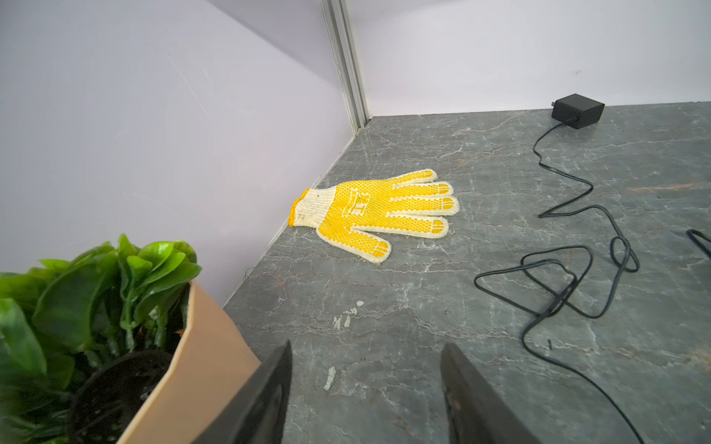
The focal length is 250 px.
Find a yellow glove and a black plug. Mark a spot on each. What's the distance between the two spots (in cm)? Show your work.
Yellow glove: pixel (391, 205), depth ≈ 34.5 cm
Black plug: pixel (576, 110), depth ≈ 35.6 cm
Offset in the image plane ≈ 29.5 cm
Depth offset = 35.6 - 34.5 = 1.1 cm
Distance = sqrt(offset in the image plane^2 + depth offset^2) = sqrt(29.5^2 + 1.1^2) = 29.5 cm
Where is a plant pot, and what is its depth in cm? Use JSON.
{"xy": [213, 363], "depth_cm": 15.7}
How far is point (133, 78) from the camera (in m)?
0.252
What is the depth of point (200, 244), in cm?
32.8
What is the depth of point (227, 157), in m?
0.347
